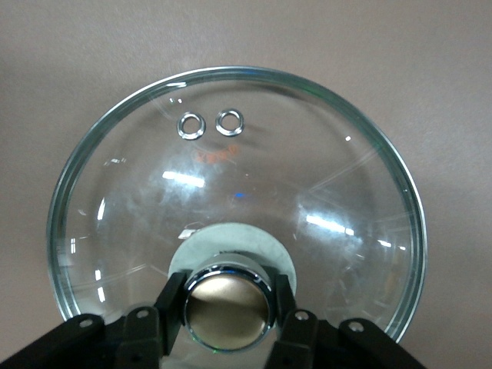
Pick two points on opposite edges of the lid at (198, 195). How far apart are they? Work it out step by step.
Actual size ≈ 20.7 cm
Edge pixels: (56, 187), (421, 209)
Size in pixels = √((421 - 56)² + (209 - 187)²) = 366 px
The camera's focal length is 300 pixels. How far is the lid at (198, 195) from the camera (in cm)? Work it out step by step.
Distance from the camera = focal length × actual size / size in pixels = 300 × 20.7 / 366 = 17.0 cm
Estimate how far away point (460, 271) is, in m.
0.223
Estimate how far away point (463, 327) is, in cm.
23.3
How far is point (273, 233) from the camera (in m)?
0.192
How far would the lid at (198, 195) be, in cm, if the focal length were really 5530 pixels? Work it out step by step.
Distance from the camera = focal length × actual size / size in pixels = 5530 × 20.7 / 366 = 312.8 cm
